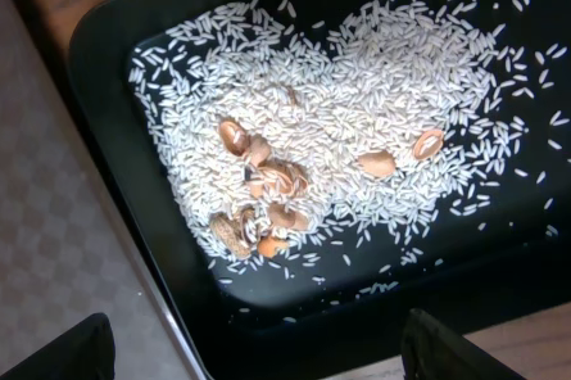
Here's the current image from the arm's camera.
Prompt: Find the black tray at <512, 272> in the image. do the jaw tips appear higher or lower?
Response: The jaw tips are lower in the image.

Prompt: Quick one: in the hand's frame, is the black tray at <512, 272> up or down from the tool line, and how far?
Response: It's 5.1 cm down in the gripper's frame.

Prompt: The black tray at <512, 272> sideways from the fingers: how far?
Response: It comes to 13.2 cm right.

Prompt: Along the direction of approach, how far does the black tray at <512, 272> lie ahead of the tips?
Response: Still 10.3 cm.

